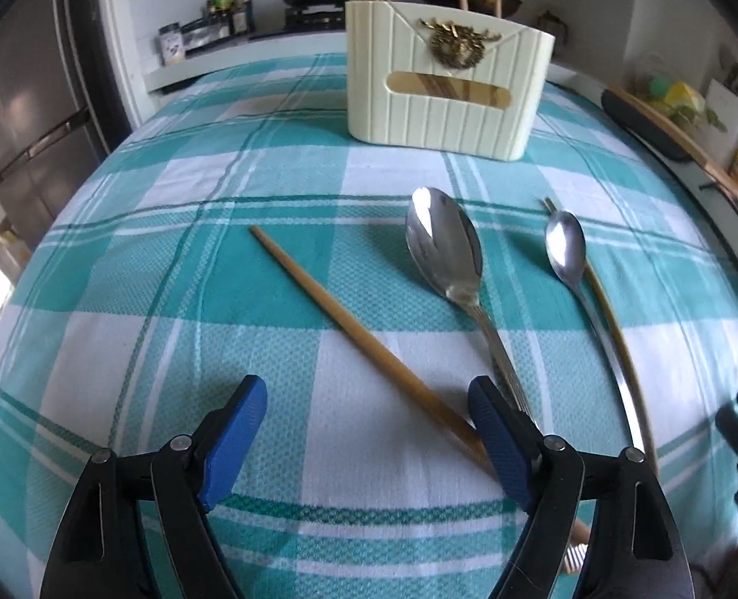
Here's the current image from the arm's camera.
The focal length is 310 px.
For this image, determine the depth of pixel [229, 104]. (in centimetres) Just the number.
32.5
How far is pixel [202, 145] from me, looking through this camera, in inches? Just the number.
9.9
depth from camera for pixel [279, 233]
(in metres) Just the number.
0.171
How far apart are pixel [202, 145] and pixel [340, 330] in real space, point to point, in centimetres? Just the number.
25.8
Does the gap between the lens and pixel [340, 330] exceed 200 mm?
No
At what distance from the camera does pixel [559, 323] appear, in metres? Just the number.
0.139
